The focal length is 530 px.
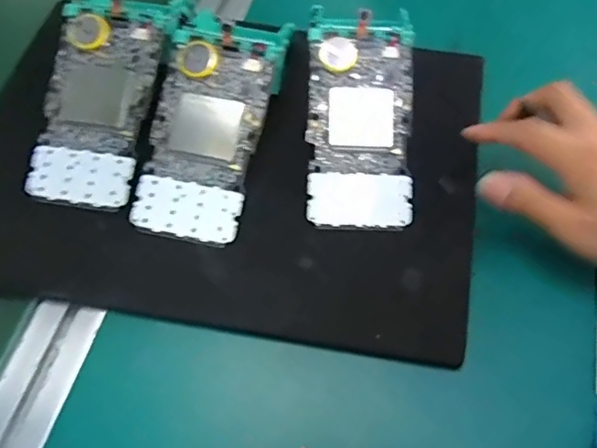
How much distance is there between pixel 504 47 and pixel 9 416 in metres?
0.67

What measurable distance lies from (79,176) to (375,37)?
216mm

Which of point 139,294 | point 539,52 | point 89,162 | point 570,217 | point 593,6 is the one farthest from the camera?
point 539,52

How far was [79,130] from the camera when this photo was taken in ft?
1.21

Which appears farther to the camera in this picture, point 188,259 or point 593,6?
point 593,6

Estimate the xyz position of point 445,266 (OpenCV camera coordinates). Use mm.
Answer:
(94, 27, 335)

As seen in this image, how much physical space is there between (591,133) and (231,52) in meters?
0.23

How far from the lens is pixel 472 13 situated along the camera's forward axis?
690mm

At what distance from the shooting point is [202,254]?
0.34 meters

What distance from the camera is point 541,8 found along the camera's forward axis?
0.63 m

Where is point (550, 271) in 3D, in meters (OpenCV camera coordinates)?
(0.160, 0.030, 0.327)

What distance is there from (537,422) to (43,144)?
0.36 meters

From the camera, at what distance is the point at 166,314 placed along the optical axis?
12.71 inches

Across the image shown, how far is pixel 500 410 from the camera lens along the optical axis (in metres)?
0.31

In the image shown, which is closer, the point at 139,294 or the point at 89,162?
the point at 139,294

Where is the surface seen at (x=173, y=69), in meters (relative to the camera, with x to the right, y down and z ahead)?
(-0.081, -0.101, 0.363)

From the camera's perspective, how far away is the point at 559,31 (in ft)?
2.08

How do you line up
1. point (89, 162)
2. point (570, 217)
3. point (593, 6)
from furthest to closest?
point (593, 6), point (89, 162), point (570, 217)

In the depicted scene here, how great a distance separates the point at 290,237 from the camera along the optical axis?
33.9 centimetres

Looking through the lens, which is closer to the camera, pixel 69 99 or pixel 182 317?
pixel 182 317

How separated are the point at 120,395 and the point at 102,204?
128mm

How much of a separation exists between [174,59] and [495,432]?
1.018 feet

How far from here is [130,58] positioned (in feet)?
1.22
